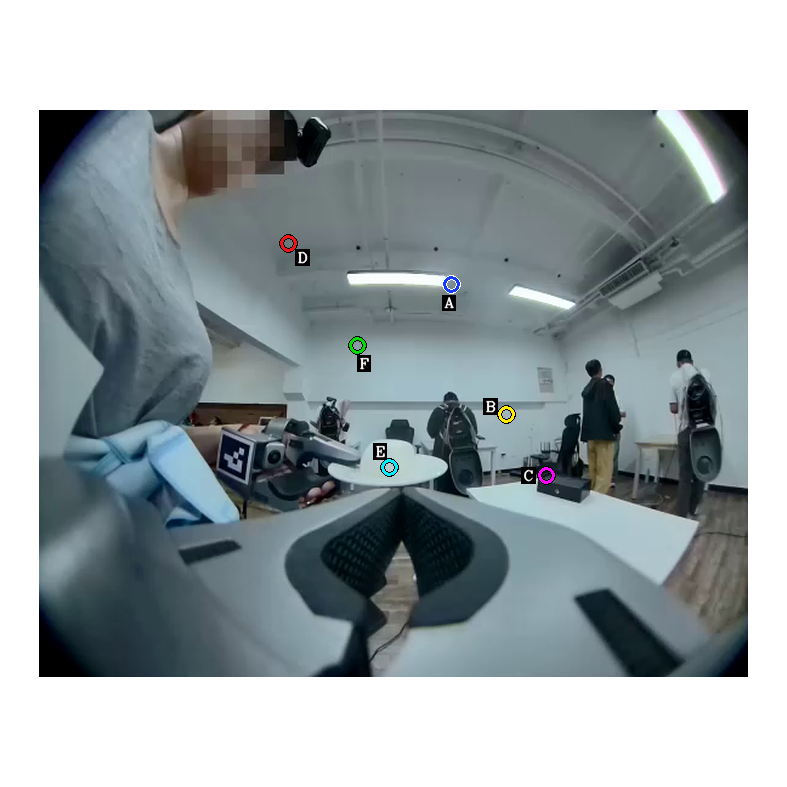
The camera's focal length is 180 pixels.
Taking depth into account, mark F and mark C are 3.38 m apart.
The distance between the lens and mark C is 0.73 m.
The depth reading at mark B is 3.24 m.
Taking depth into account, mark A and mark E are 3.24 m apart.
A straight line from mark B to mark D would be 4.58 m long.
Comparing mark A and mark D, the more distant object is mark A.
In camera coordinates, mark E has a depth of 0.20 m.
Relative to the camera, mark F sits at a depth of 3.44 m.
